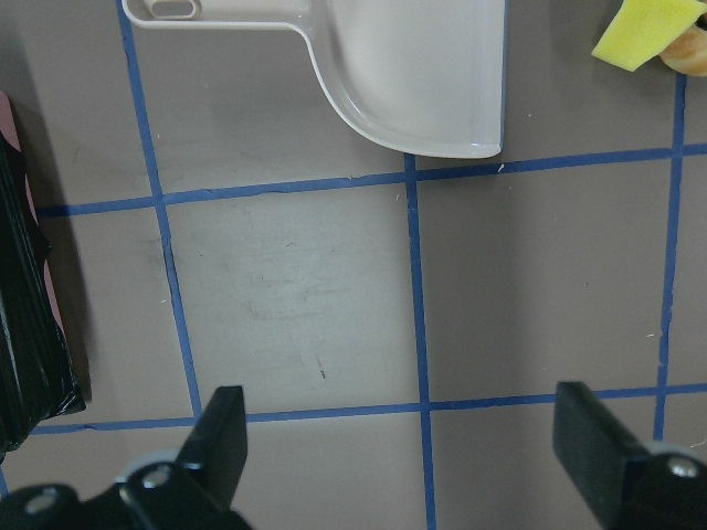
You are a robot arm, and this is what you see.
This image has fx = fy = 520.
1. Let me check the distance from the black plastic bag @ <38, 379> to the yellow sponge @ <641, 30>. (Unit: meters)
0.594 meters
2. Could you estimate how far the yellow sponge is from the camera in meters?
0.404 meters
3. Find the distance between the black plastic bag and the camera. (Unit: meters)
0.470 meters
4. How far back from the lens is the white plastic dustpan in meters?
0.453 meters
